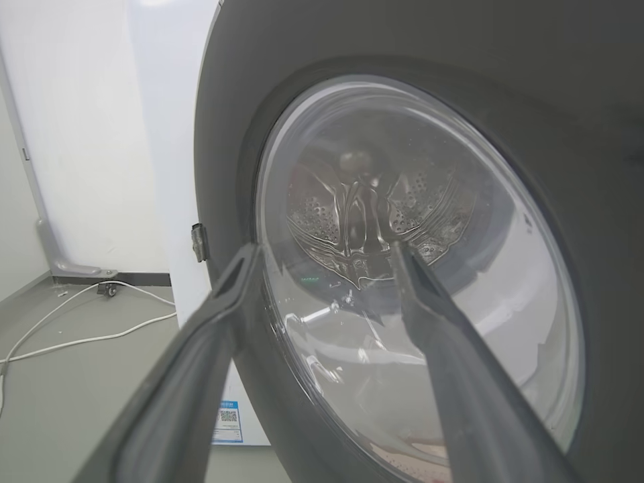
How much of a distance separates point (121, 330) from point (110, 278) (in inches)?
9.78

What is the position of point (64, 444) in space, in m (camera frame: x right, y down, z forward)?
(-0.512, 0.404, 0.652)

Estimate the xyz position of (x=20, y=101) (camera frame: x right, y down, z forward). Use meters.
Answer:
(-0.866, -0.401, 0.920)

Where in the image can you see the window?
[462, 224]

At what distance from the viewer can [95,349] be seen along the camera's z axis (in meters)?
0.900

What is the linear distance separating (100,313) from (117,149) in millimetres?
509

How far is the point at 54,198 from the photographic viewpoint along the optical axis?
1.046 metres

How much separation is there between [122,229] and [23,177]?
1.038 ft

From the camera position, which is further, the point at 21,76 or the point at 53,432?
the point at 21,76

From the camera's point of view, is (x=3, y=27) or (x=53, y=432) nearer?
(x=53, y=432)

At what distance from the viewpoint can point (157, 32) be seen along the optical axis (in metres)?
0.351

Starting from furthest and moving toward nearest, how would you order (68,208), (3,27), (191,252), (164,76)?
1. (68,208)
2. (3,27)
3. (191,252)
4. (164,76)

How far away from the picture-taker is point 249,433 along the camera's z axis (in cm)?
60.2

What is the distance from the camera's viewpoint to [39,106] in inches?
36.40

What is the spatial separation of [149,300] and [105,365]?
0.282 m

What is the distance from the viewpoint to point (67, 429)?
68.2cm

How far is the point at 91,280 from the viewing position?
1.134 meters

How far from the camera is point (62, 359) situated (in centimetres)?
86.3
